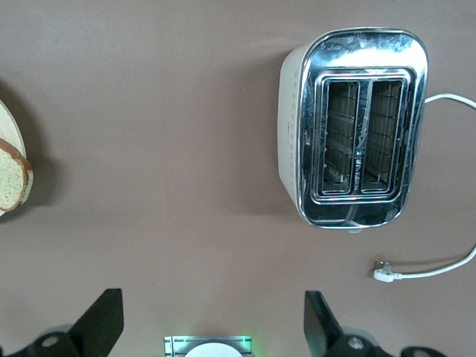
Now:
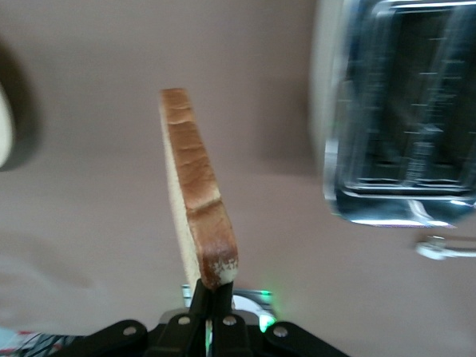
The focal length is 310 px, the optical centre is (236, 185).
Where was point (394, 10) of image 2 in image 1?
[329, 80]
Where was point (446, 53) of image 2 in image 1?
[360, 106]
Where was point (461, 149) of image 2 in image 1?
[382, 168]
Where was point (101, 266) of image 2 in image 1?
hidden
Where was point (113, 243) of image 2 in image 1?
[98, 296]
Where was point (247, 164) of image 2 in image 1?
[229, 207]
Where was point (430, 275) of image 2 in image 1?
[387, 301]
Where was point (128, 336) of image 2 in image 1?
on the gripper
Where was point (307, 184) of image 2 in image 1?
[279, 221]
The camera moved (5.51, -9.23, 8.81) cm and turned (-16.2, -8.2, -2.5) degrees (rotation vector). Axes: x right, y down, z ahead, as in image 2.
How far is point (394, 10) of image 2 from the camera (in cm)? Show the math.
Match in image 1: (329, 80)
Lens distortion: small
Without the rotation = (329, 80) rotated by (16.2, 8.2, 2.5) degrees = (408, -36)
Parallax in y = -36 − 10 = -46 px
Pixels from centre = -36 − 185 = -221 px
Depth = (focal length × move down − pixels from centre × move ahead) / parallax = (310 × (-9.23) − (-221) × 8.81) / (-46) = (-2861.3 − (-1947.01)) / (-46) = -914.29 / (-46) = 19.9 cm
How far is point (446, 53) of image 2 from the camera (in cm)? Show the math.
Match in image 1: (360, 106)
Lens distortion: small
Without the rotation = (360, 106) rotated by (16.2, 8.2, 2.5) degrees = (442, -1)
Parallax in y = -1 − 53 = -54 px
Pixels from centre = -1 − 185 = -186 px
Depth = (focal length × move down − pixels from centre × move ahead) / parallax = (310 × (-9.23) − (-186) × 8.81) / (-54) = (-2861.3 − (-1638.66)) / (-54) = -1222.64 / (-54) = 22.6 cm
